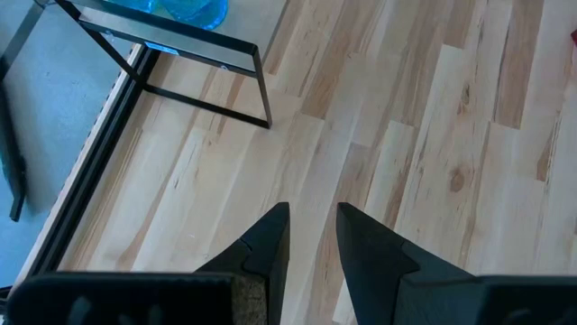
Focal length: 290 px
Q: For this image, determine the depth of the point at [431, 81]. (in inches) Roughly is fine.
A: 17 in
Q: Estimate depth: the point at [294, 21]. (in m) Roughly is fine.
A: 0.46 m
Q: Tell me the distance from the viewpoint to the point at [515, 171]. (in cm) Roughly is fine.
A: 39 cm
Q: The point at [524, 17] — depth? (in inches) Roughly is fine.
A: 18 in
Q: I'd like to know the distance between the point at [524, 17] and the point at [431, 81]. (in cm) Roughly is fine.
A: 19 cm
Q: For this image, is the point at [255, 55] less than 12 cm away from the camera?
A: No
